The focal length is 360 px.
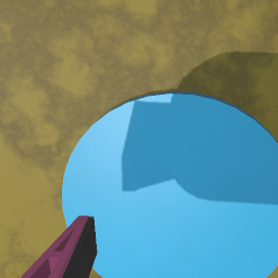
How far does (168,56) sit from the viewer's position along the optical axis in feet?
0.449

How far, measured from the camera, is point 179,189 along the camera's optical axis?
15.1 cm

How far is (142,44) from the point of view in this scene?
0.137 meters

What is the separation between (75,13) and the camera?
0.456 feet

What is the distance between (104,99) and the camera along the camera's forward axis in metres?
0.149

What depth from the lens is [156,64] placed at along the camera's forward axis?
139mm

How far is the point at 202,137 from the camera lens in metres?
0.141

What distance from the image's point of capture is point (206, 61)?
0.134 m

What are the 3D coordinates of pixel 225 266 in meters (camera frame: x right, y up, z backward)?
(0.038, -0.055, -0.160)

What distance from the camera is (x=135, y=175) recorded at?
0.153m
